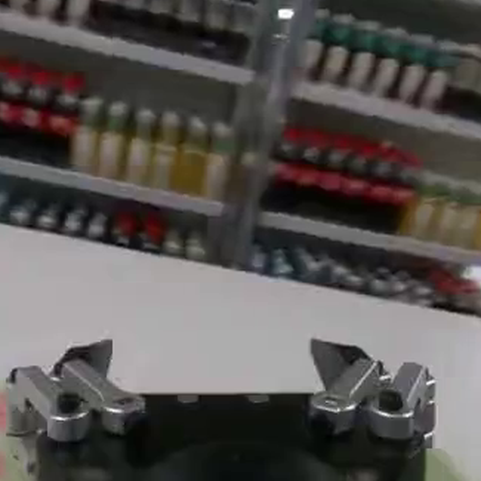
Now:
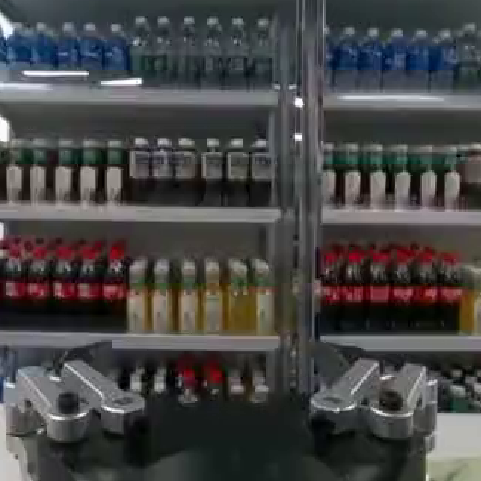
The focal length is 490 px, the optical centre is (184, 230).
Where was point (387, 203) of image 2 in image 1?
[365, 89]
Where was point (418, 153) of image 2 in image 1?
[413, 42]
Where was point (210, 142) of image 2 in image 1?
out of view
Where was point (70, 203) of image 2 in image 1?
[27, 15]
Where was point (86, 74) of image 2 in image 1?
out of view
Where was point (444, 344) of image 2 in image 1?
[379, 240]
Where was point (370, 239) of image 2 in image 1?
[338, 123]
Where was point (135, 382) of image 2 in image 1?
[73, 221]
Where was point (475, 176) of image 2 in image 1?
[461, 81]
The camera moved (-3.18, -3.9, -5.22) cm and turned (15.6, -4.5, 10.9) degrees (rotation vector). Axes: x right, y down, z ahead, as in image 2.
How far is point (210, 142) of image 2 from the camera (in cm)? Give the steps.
Match in image 1: out of view, so can't triangulate
Depth ~ 143.6 cm
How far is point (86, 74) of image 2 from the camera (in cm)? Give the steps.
Match in image 1: out of view, so can't triangulate
Depth ~ 146.2 cm
